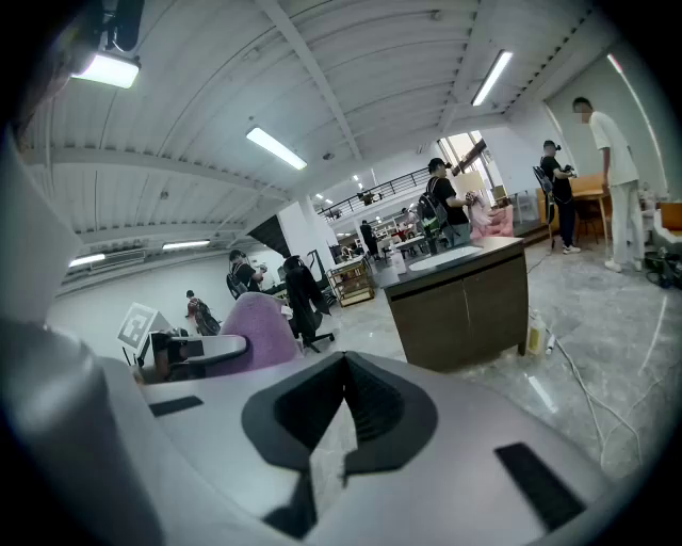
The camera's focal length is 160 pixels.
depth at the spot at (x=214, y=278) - 3.97 m
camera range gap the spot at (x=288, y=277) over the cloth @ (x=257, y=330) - 1.29 m
